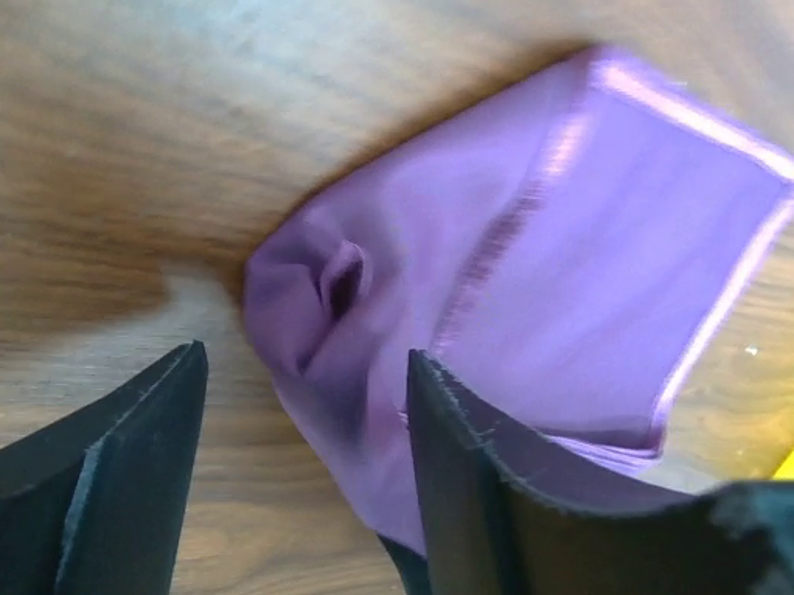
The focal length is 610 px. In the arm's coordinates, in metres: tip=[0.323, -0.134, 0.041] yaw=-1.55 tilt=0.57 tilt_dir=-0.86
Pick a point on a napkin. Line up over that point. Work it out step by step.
Napkin: pixel (577, 241)
Spot straight below the gripper: (263, 306)
Error right in the picture ≈ 0.129 m
Error up in the picture ≈ -0.010 m, after correcting for the viewing angle (in raw pixels, the point is above the landing spot)
Picture right, in the arm's axes = (cos(yaw), sin(yaw)) = (cos(-1.55), sin(-1.55)) = (0.021, -1.000)
Picture up, in the arm's axes = (-sin(yaw), cos(yaw)) = (1.000, 0.021)
Move = error right · picture right + error up · picture up = 0.129 · (0.021, -1.000) + (-0.010) · (1.000, 0.021) = (-0.007, -0.129) m
Goal = tip + move = (0.323, -0.134) + (-0.007, -0.129) = (0.316, -0.263) m
Length of the move = √((-0.007)² + (-0.129)²) = 0.129 m
Lined up before the move (within 0.02 m)? 0.129 ≥ 0.02, so no
